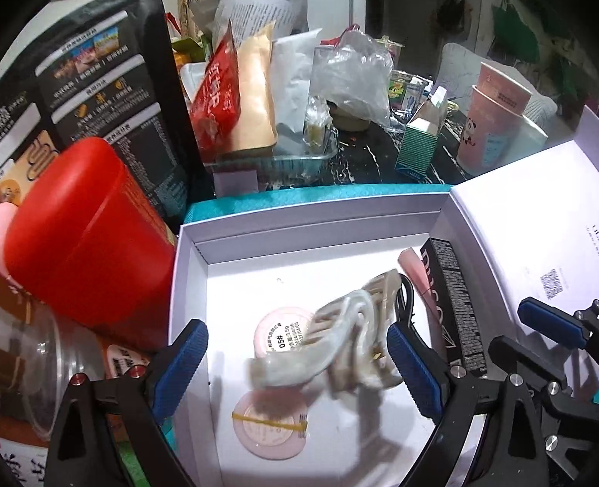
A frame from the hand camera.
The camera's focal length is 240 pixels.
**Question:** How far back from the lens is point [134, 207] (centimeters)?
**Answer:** 10.7

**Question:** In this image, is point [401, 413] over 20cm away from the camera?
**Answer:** No.

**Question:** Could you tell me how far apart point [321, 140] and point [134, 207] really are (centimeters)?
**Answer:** 18.6

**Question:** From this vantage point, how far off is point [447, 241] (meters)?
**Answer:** 0.177

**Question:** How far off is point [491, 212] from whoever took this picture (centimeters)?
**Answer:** 14.3

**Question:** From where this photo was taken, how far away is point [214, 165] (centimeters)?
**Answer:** 22.7

